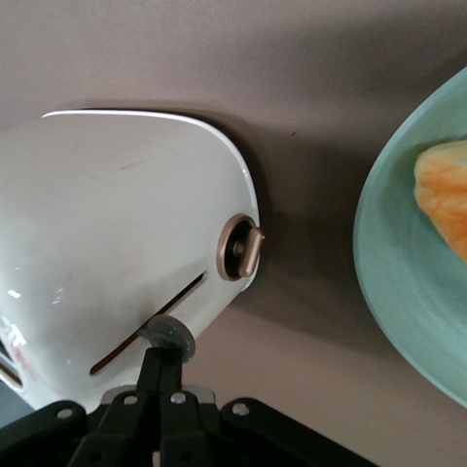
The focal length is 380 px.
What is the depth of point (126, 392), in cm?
11.7
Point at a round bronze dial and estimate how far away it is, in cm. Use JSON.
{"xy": [239, 247], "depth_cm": 21.3}
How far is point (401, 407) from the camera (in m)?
0.26
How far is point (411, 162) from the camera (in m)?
0.17
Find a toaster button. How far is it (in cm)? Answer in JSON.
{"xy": [168, 337], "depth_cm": 15.7}
